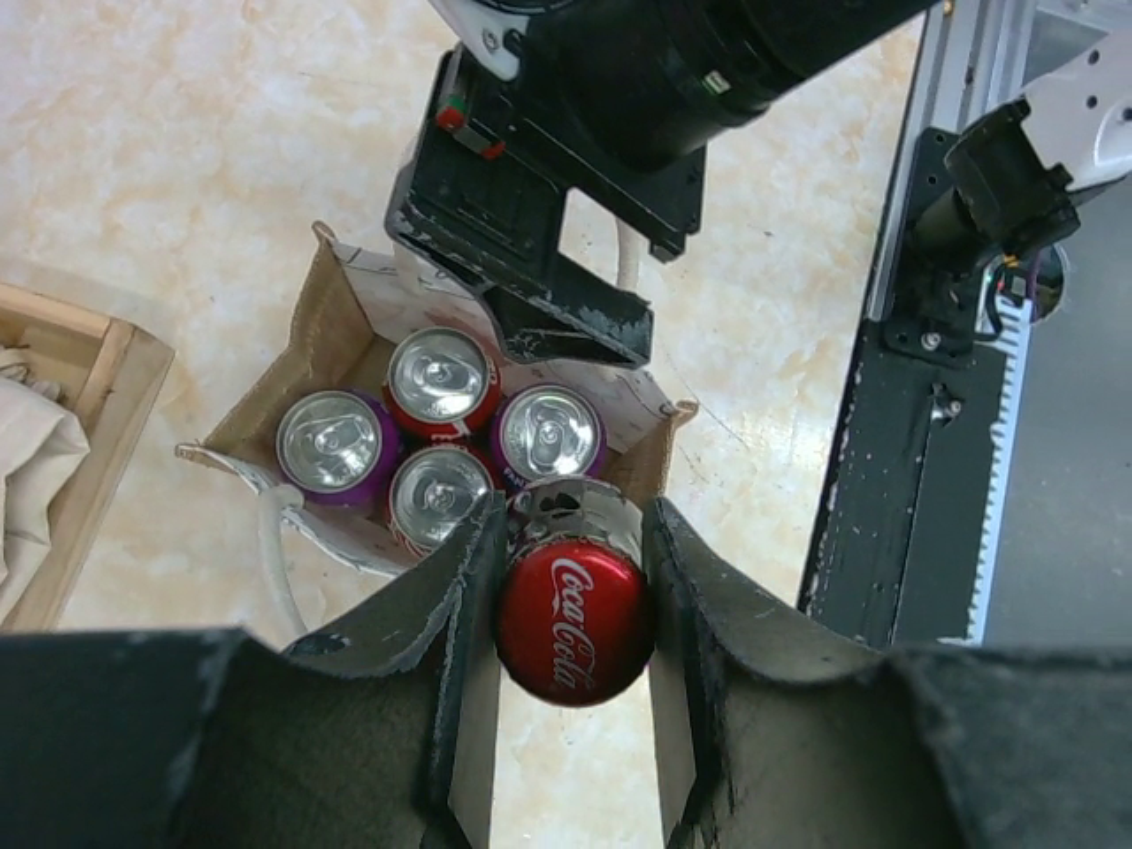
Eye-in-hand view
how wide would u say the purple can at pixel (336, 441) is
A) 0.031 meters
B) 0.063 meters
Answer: B) 0.063 meters
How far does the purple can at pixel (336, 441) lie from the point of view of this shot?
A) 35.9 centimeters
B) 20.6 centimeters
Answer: A) 35.9 centimeters
